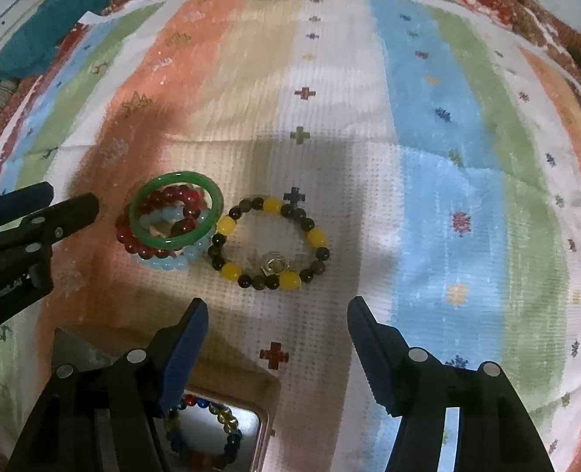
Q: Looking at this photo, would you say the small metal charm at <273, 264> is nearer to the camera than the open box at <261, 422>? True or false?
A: False.
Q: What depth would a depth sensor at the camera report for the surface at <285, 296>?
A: 7.1 inches.
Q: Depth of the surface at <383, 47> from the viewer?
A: 10.0 inches.
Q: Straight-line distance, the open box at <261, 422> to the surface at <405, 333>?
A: 4.6 inches.
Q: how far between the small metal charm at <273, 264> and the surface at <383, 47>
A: 11.4 inches.
